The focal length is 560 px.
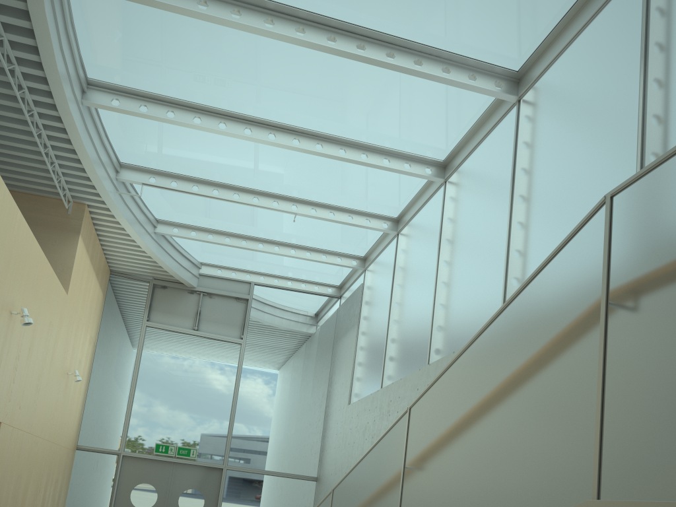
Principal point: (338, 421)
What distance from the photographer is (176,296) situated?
37.7 ft

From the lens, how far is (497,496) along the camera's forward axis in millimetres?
2212

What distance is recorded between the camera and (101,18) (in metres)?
5.43

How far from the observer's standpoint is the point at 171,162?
7880 mm

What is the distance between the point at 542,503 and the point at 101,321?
423 inches

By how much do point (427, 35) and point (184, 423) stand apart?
793 cm

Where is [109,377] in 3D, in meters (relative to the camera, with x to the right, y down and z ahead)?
(-4.44, -0.84, 10.91)

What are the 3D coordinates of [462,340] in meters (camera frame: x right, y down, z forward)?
(1.39, -0.90, 6.28)

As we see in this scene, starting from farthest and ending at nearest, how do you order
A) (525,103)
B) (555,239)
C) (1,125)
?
(1,125), (525,103), (555,239)

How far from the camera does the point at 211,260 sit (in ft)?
37.5

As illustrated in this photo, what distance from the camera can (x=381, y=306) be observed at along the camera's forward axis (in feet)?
30.9

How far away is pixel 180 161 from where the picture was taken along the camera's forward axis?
7.85m

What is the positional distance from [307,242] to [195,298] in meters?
2.83

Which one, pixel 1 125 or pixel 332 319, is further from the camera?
pixel 332 319

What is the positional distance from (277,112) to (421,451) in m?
5.44

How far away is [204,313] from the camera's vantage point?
38.1ft

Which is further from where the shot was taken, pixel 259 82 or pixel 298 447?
pixel 298 447

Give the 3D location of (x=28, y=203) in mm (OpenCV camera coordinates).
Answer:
(-4454, -3136, 8077)

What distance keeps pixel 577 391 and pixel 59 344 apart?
7.87 meters

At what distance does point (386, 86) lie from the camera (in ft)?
20.1

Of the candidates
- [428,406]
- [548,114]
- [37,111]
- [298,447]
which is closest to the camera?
[428,406]

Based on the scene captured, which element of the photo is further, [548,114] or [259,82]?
[259,82]

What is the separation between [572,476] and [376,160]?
6530 millimetres
